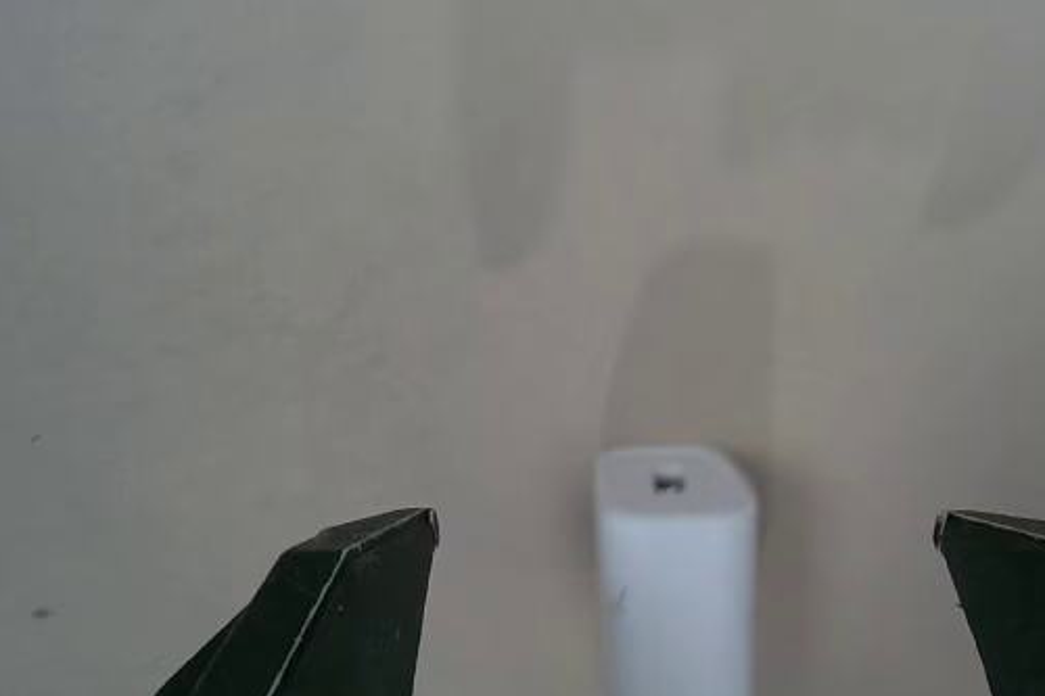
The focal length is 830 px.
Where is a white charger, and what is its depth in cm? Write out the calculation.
Pixel: (676, 621)
Edges: (602, 628), (753, 628)
Span in pixels = 753 − 602 = 151 px
Physical span ≈ 2.5 cm
Depth = focal length × physical span ÷ span in pixels = 830 × 2.5 ÷ 151 = 13.7 cm
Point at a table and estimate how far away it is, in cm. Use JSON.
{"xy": [216, 264], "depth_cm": 14.1}
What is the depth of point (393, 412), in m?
0.151
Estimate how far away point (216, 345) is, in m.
0.144
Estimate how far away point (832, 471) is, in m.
0.160
